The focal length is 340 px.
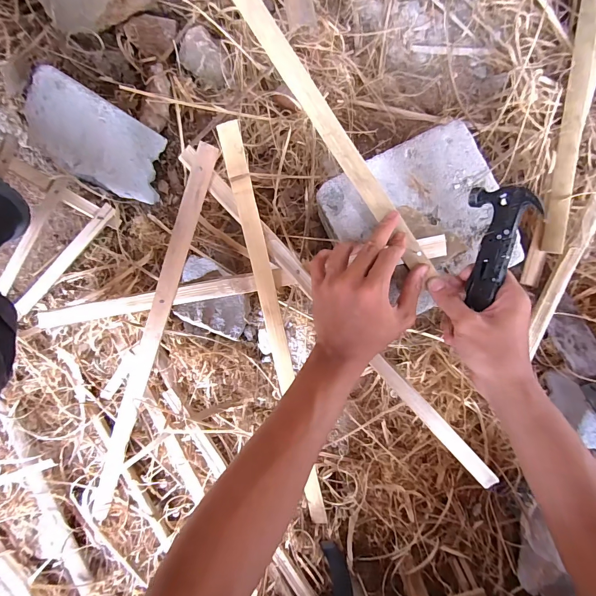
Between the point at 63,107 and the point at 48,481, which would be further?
the point at 48,481

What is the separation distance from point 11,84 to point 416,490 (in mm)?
797

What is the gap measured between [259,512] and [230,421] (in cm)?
20.8

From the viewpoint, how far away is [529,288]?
1.437 feet

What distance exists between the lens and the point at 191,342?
467 millimetres

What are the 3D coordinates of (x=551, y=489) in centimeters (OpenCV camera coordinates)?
(21.2, 16.0, 28.3)

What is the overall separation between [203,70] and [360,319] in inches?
16.60

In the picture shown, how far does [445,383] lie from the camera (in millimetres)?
465

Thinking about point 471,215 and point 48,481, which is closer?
point 471,215

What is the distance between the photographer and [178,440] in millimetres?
463

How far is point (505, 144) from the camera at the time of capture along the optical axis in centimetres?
48.6

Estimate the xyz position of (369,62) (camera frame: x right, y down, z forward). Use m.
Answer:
(0.107, -0.354, 0.509)

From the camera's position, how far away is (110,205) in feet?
1.57

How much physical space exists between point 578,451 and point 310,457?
220mm

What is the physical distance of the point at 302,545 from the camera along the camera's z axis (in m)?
0.46

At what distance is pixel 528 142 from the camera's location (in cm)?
44.2

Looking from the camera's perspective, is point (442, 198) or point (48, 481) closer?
point (442, 198)

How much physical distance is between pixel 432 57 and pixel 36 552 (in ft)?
2.96

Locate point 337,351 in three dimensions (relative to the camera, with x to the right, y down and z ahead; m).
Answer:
(0.040, 0.054, 0.345)

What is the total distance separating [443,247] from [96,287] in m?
0.45

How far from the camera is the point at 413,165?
0.41m
